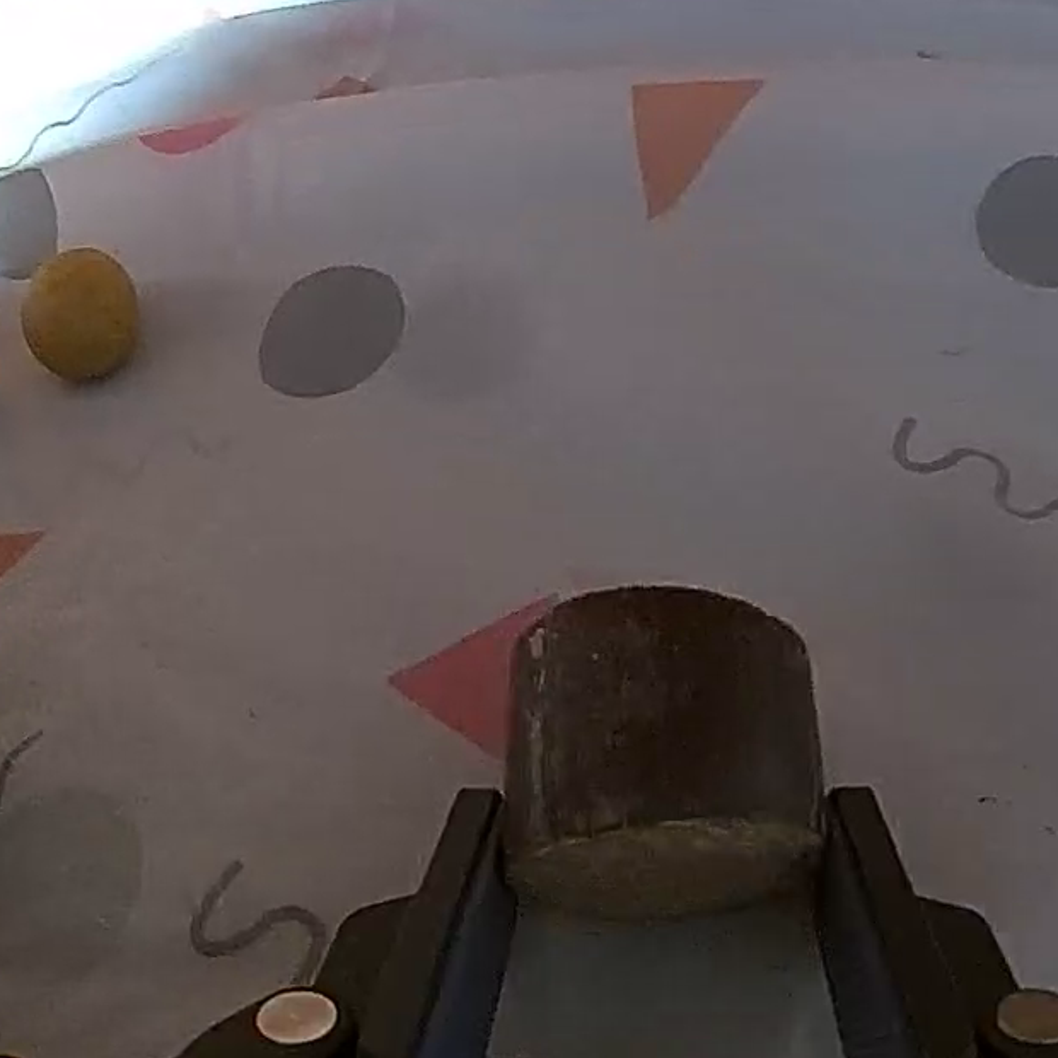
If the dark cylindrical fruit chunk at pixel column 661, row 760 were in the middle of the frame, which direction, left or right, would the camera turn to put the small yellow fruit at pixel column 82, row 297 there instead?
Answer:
Left
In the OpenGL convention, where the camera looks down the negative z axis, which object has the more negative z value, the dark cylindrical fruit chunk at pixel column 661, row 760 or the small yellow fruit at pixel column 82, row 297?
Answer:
The small yellow fruit
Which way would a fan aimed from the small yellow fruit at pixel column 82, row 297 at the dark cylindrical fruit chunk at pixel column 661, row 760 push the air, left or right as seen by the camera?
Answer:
Right
